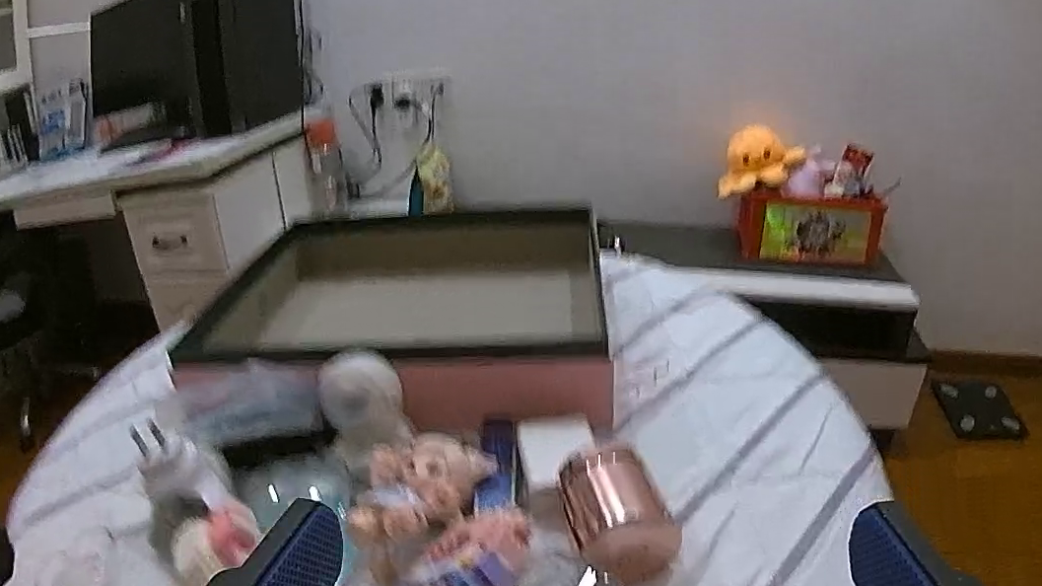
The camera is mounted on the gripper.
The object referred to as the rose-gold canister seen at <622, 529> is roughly 6.3 cm long.
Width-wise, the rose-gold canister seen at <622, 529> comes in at 4.0 cm.
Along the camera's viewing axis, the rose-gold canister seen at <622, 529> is 23.6 cm out.
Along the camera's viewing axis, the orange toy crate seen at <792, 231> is 129.3 cm out.
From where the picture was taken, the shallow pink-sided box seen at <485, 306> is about 47.3 cm away.
